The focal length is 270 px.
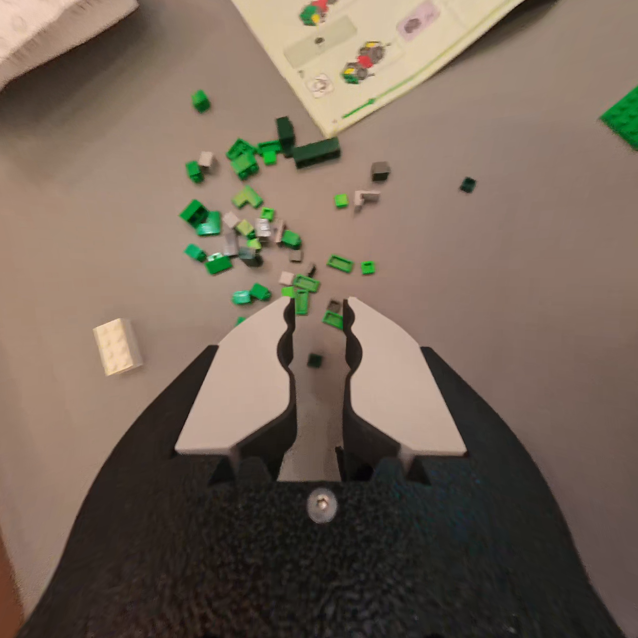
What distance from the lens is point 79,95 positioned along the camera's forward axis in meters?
0.203

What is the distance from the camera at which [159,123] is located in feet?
0.644

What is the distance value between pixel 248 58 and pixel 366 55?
0.086 metres

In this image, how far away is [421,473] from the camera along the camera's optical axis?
0.198 feet

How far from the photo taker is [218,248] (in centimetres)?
18.3

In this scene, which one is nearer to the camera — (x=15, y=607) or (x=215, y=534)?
(x=215, y=534)

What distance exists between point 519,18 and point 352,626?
1.065 ft

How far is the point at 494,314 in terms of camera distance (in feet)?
0.551

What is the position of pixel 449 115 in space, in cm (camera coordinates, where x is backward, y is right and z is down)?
(-18.4, 9.0, -14.0)

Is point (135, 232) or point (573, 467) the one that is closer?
point (573, 467)

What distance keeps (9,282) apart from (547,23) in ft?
1.371

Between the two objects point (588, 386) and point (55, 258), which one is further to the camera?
point (55, 258)

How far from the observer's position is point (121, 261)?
18.6cm

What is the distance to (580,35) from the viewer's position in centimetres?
18.4

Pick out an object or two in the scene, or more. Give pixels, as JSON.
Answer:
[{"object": "green tile", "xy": [301, 302]}]

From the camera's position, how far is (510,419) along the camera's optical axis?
6.32 inches

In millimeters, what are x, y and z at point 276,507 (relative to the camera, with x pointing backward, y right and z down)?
(-49, -8, 35)

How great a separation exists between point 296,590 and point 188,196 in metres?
0.215
